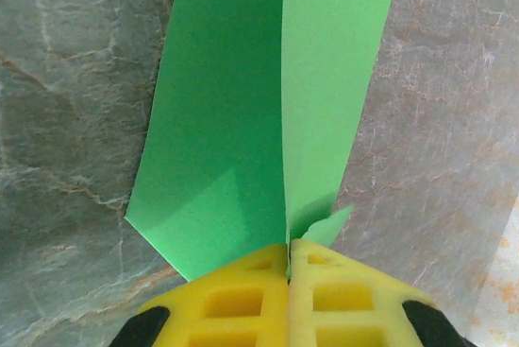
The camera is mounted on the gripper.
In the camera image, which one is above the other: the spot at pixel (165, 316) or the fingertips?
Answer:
the fingertips
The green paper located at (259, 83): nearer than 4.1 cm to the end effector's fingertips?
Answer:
no
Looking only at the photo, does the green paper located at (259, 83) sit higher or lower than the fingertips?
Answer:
higher
